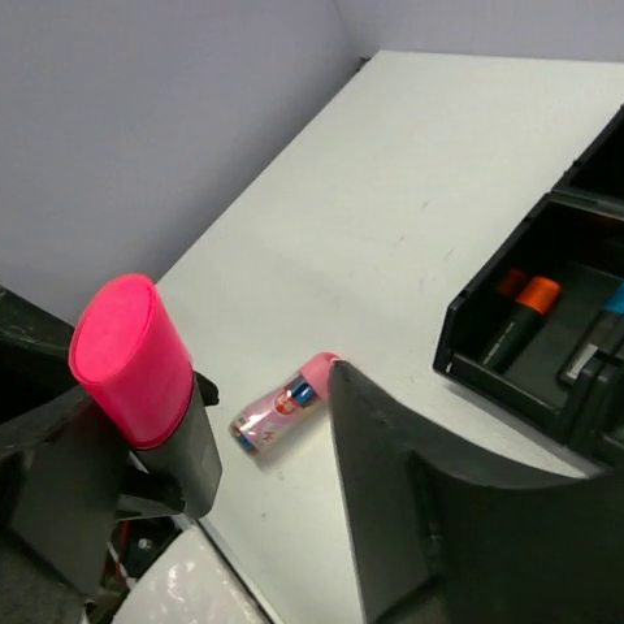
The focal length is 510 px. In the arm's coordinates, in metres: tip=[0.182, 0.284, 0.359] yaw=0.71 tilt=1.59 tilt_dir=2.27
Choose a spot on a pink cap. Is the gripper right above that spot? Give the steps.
Pink cap: at (129, 356)
Going straight down, the gripper lands at: (475, 602)
Error right in the image ~ 0.008 m (measured parallel to the ground, though from here the point appears left of the landing spot)
Error up in the image ~ -0.028 m (measured parallel to the ground, though from here the point appears above the landing spot)
Image right, in the arm's axes = (cos(yaw), sin(yaw)) = (cos(0.71), sin(0.71)) = (0.758, 0.652)
Image up, in the arm's axes = (-sin(yaw), cos(yaw)) = (-0.652, 0.758)
Move = error right * image right + error up * image up = 0.008 * (0.758, 0.652) + (-0.028) * (-0.652, 0.758) = (0.024, -0.016) m
New position = tip + move = (0.182, 0.284) + (0.024, -0.016) = (0.206, 0.268) m
Distance to move = sqrt(0.024**2 + (-0.016)**2) = 0.029 m
Lined up (within 0.02 m)? 0.029 >= 0.02, so no
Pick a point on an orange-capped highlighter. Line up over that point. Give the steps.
Orange-capped highlighter: at (536, 299)
Going straight down, the gripper lands at: (475, 602)
Error right in the image ~ 0.119 m
Error up in the image ~ 0.225 m
Image right, in the arm's axes = (cos(yaw), sin(yaw)) = (cos(0.71), sin(0.71)) = (0.758, 0.652)
Image up, in the arm's axes = (-sin(yaw), cos(yaw)) = (-0.652, 0.758)
Move = error right * image right + error up * image up = 0.119 * (0.758, 0.652) + 0.225 * (-0.652, 0.758) = (-0.056, 0.248) m
New position = tip + move = (0.182, 0.284) + (-0.056, 0.248) = (0.126, 0.532) m
Distance to move = sqrt((-0.056)**2 + 0.248**2) = 0.254 m
Lined up already (within 0.02 m)? 0.254 >= 0.02, so no
